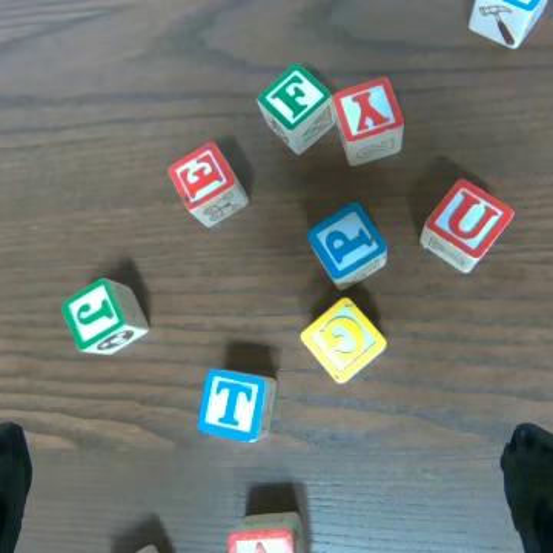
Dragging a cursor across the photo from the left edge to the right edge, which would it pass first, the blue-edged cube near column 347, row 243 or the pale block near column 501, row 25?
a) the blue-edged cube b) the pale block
a)
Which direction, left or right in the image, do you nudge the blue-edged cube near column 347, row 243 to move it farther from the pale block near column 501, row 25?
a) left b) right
a)
